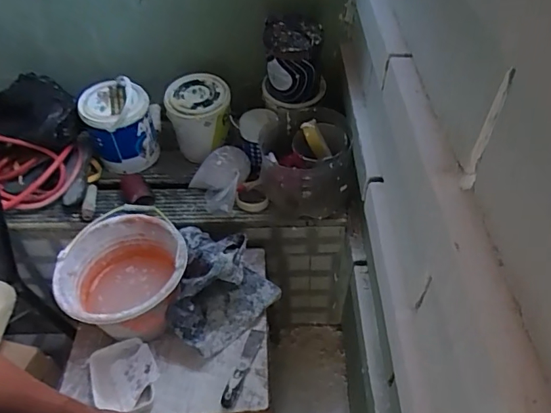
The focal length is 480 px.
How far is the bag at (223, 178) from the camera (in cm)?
127.9
